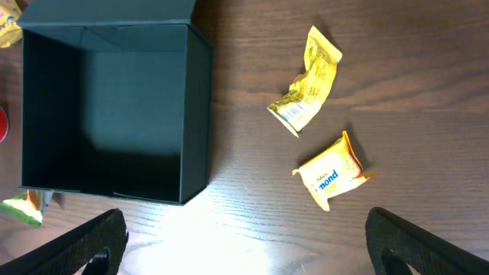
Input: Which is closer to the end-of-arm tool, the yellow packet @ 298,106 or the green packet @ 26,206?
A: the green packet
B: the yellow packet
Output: B
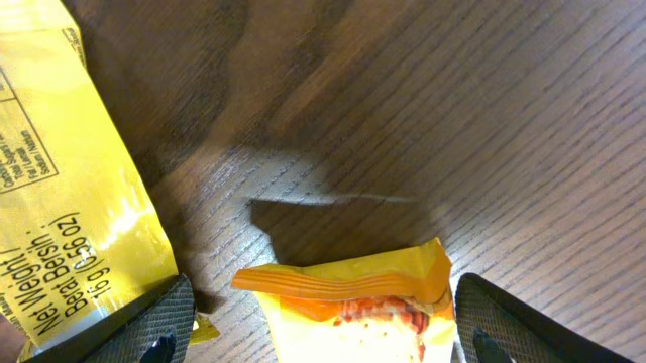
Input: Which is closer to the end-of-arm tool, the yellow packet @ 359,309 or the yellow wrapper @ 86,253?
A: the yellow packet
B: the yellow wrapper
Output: A
